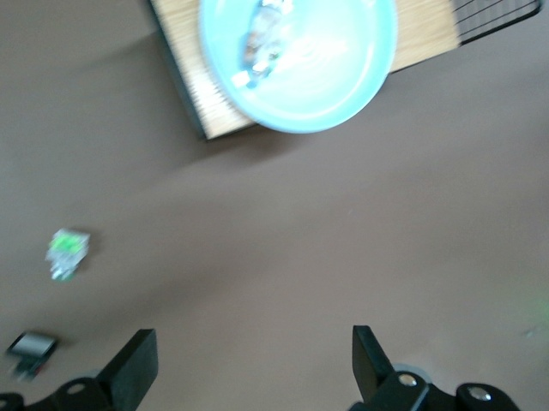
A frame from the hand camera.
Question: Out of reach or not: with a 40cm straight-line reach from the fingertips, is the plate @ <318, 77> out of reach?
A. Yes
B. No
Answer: B

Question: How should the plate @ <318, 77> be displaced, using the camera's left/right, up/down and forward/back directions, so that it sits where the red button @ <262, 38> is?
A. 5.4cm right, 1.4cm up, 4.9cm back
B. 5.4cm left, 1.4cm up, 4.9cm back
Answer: B

